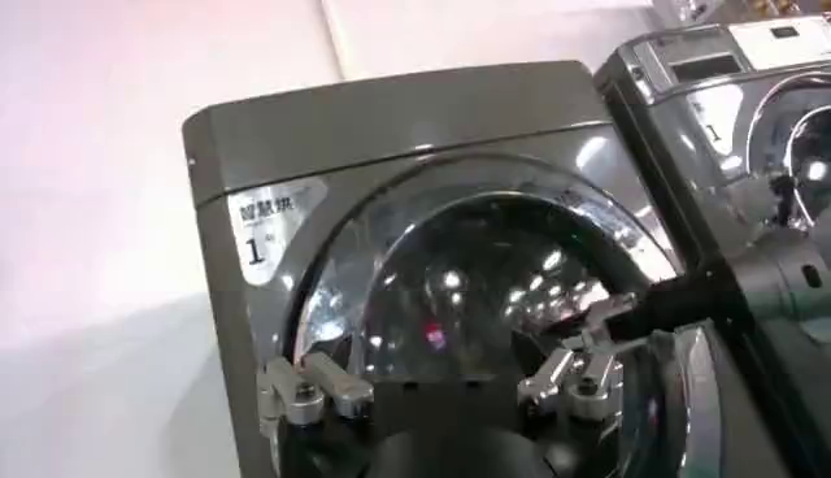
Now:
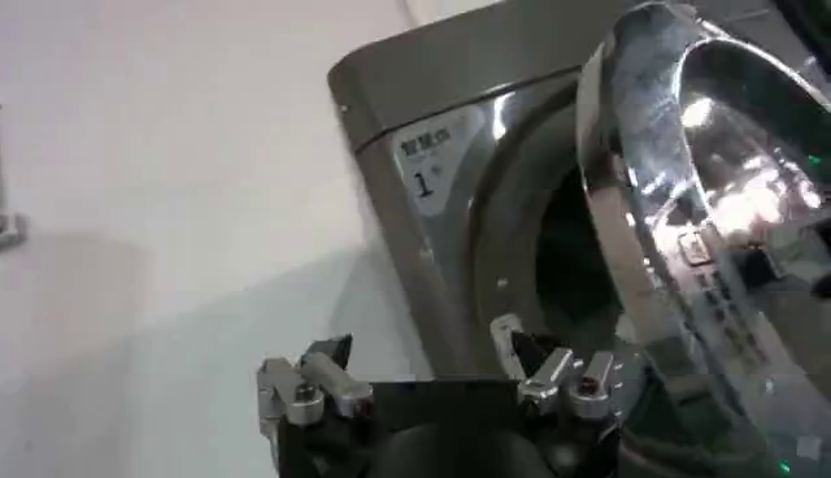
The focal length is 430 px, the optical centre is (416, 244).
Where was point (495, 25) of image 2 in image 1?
[358, 101]
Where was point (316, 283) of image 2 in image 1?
[196, 316]
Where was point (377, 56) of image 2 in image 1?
[234, 115]
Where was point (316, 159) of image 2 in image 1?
hidden
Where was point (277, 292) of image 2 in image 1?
[151, 323]
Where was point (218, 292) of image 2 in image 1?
[83, 318]
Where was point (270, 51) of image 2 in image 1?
[186, 70]
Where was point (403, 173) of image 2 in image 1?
[237, 237]
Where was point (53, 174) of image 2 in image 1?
out of view
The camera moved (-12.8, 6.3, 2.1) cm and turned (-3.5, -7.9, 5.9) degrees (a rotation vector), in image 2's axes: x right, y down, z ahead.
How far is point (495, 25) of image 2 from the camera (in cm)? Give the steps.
In image 1: (358, 101)
Lens distortion: small
Corrected for the turn = (358, 101) rotated by (3.5, 7.9, -5.9) degrees = (401, 77)
Parallax in x = 401 − 495 = -94 px
Pixels from centre = 401 − 416 = -15 px
Depth = (focal length × move right − pixels from centre × move ahead) ÷ parallax = (430 × (-12.8) − (-15) × 2.1) ÷ (-94) = (-5504 − (-31.5)) ÷ (-94) = -5472.5 ÷ (-94) = 58.2 cm
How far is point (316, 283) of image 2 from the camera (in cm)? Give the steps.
In image 1: (196, 316)
Lens distortion: small
Corrected for the turn = (196, 316) rotated by (3.5, 7.9, -5.9) degrees = (274, 304)
Parallax in x = 274 − 316 = -42 px
Pixels from centre = 274 − 416 = -142 px
Depth = (focal length × move right − pixels from centre × move ahead) ÷ parallax = (430 × (-12.8) − (-142) × 2.1) ÷ (-42) = (-5504 − (-298.2)) ÷ (-42) = -5205.8 ÷ (-42) = 123.9 cm
